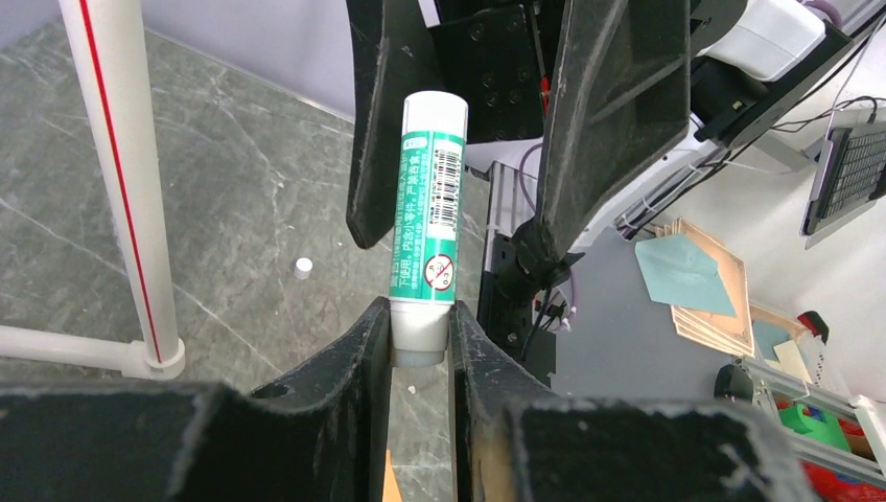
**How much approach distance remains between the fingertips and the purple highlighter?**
I can't find the purple highlighter in this picture.

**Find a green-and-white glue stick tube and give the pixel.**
<428, 199>

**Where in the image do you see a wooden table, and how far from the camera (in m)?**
I'd need a view that shows the wooden table, and this one doesn't.

